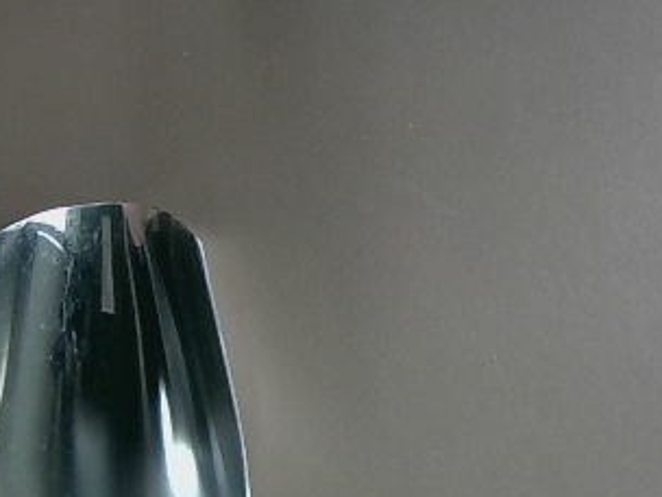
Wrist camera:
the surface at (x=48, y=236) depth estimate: 33.6 cm.
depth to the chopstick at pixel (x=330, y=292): Not found.
